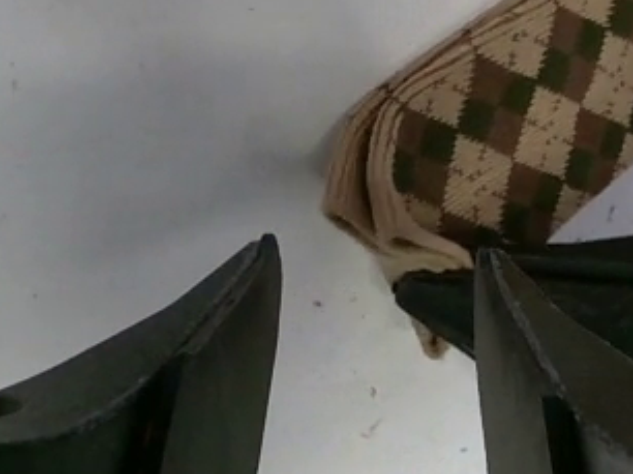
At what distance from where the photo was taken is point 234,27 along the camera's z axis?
175 mm

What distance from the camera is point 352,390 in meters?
0.24

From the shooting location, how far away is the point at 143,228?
7.34 inches

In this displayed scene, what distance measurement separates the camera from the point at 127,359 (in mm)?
94

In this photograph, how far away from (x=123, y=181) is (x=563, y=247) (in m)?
0.11

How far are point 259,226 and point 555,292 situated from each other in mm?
74

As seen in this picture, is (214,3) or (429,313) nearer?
(214,3)

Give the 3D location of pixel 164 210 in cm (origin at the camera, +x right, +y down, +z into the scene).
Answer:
(-3.4, -0.6, 18.7)

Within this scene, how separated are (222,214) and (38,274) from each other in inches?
1.64

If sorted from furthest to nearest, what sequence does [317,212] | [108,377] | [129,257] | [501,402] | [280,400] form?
1. [280,400]
2. [317,212]
3. [129,257]
4. [501,402]
5. [108,377]

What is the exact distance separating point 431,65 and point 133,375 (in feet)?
0.44

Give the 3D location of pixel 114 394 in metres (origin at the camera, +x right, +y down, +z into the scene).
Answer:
(-0.019, 0.015, 0.083)

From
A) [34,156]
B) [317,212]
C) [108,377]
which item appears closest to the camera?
[108,377]

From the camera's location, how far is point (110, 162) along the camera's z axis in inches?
6.91

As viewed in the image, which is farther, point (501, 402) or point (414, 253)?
point (414, 253)

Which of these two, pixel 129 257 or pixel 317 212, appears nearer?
pixel 129 257

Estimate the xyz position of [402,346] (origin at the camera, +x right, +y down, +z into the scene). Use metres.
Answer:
(0.026, 0.033, 0.247)

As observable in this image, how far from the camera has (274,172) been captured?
19.7cm

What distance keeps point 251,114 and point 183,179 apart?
0.069ft

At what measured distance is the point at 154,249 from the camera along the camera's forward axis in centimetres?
19.0

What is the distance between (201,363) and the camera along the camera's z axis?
0.313 ft

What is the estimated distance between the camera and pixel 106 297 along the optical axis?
18.9cm

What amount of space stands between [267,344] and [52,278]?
2.54 inches
